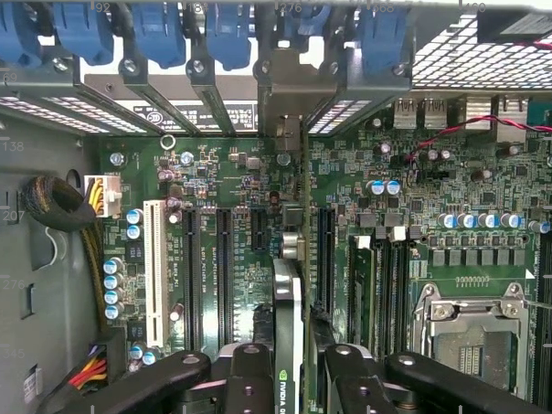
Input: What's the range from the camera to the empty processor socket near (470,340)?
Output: 0.228 metres
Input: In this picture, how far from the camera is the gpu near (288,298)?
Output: 0.134 metres
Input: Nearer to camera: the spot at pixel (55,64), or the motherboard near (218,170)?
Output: the spot at pixel (55,64)
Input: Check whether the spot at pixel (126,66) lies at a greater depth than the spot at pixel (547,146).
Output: no
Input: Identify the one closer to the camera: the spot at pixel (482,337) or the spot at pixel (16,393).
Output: the spot at pixel (16,393)
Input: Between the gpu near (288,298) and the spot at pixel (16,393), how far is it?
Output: 0.126 metres
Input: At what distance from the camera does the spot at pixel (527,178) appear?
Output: 0.227 metres
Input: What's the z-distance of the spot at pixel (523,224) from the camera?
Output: 0.228 metres
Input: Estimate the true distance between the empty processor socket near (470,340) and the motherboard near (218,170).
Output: 0.193 metres
